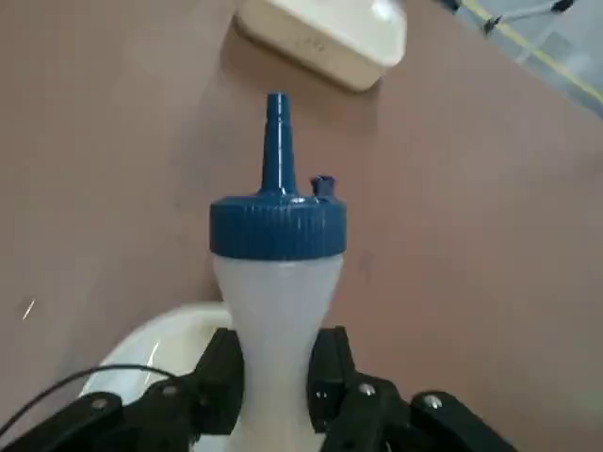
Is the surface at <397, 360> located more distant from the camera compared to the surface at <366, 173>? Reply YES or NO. NO
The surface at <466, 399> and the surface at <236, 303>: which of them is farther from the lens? surface at <466, 399>
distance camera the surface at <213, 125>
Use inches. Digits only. 13.9
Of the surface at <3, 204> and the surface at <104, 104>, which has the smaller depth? surface at <3, 204>
